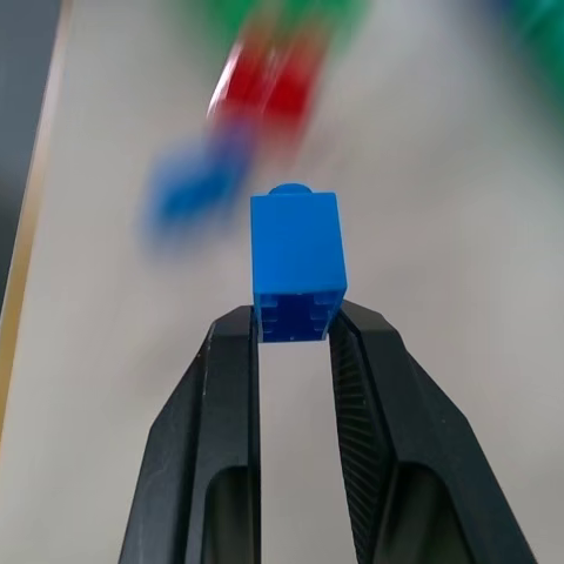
Query: Depth of the small blue block from the viewer?
Result: Along the camera's viewing axis, the small blue block is 8.6 cm out.
Query: What is the real-world size of the small blue block at its longest?
Result: The length of the small blue block is about 3.4 cm.
